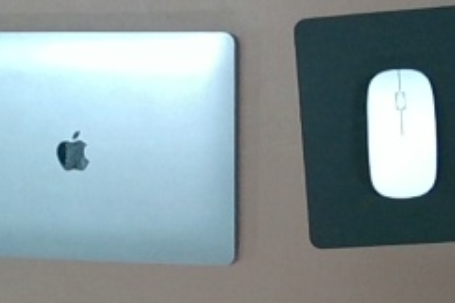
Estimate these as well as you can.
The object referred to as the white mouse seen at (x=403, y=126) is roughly 11.2 cm long.
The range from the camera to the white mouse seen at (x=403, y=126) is 63.7 cm.
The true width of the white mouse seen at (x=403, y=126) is 5.9 cm.
